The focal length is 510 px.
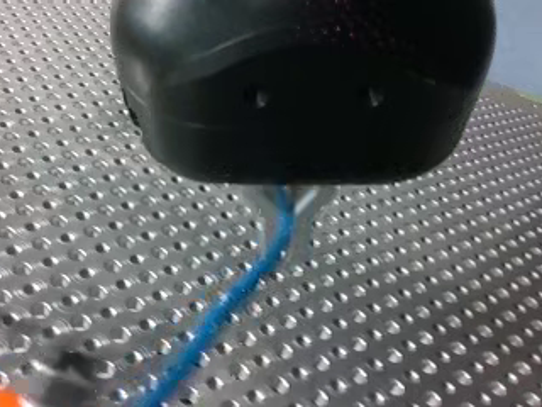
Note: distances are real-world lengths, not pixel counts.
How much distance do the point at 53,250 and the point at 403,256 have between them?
224 mm

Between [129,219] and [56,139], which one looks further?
[56,139]

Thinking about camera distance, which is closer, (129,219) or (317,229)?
(129,219)

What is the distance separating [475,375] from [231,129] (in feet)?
0.86

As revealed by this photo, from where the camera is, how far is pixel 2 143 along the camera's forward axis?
33.0cm

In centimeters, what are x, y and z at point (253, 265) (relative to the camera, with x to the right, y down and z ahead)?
(-1.1, 3.7, 30.7)

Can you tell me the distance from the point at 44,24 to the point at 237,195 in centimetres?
27.0

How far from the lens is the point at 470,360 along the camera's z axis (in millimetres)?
300

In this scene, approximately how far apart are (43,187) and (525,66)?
0.92m

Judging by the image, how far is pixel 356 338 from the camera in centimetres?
29.0

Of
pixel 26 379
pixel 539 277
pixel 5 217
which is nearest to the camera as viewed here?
pixel 26 379

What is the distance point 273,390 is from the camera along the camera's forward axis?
0.817 ft

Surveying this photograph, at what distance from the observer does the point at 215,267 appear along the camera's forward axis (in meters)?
0.30

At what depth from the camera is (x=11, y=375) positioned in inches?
8.55

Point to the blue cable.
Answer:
(236, 297)

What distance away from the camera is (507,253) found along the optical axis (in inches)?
15.49

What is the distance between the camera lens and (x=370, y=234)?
1.196ft

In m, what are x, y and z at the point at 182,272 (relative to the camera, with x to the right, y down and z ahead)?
(-0.051, 0.039, 0.290)
